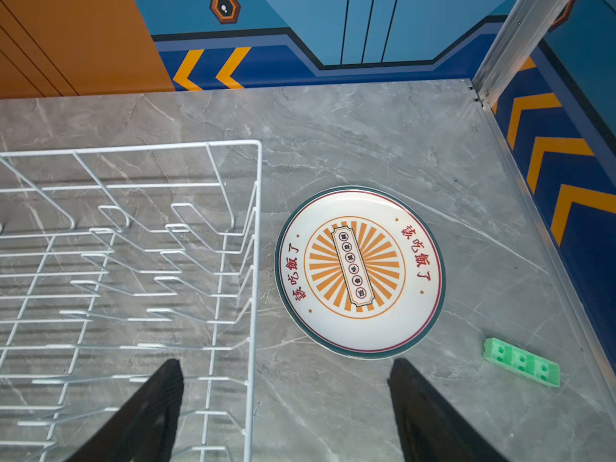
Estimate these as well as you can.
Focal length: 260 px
* **closest to end effector among the orange-sunburst plate at column 359, row 266 and the green block at column 503, row 353:** the orange-sunburst plate
